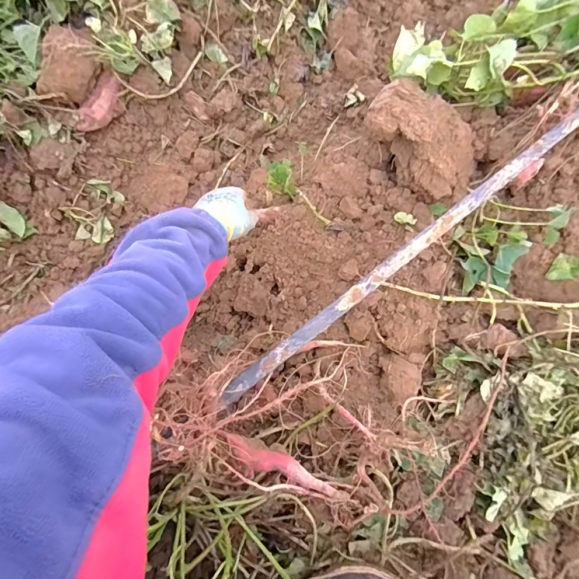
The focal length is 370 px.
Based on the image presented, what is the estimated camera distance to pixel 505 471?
1.923 feet

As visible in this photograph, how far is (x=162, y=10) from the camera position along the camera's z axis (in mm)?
864

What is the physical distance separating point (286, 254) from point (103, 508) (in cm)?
49.8

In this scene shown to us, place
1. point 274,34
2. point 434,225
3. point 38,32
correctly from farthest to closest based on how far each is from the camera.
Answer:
point 274,34 > point 38,32 > point 434,225

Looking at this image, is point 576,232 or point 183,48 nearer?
point 576,232

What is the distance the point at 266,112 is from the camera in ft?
3.348

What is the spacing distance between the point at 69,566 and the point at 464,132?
745 millimetres

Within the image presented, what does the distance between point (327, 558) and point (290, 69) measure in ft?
3.680

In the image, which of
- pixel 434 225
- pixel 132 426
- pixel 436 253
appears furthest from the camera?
pixel 436 253

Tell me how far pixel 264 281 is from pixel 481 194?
1.225 ft

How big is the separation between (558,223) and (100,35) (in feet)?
3.489

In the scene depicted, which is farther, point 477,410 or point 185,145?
point 185,145

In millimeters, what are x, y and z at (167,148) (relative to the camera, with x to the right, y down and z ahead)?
(-319, -369, 987)

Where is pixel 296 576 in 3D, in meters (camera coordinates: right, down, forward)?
(0.011, 0.440, 0.567)

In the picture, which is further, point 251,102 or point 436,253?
point 251,102

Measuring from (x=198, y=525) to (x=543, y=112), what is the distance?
836 mm

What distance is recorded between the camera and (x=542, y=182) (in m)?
0.678

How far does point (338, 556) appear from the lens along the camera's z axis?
57.1cm

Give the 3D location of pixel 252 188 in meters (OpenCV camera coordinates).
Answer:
(-0.091, -0.251, 0.936)

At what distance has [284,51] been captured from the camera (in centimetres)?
101.4

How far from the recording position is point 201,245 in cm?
43.0

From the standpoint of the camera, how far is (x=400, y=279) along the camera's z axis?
621 mm

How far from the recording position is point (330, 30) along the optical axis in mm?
1061
